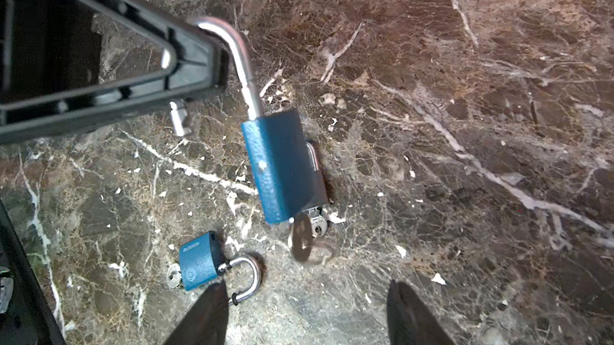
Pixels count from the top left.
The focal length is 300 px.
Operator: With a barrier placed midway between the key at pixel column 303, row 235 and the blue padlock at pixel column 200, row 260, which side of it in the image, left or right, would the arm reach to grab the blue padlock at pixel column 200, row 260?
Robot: left
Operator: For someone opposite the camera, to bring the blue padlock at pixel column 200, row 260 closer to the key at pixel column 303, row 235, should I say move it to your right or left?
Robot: left
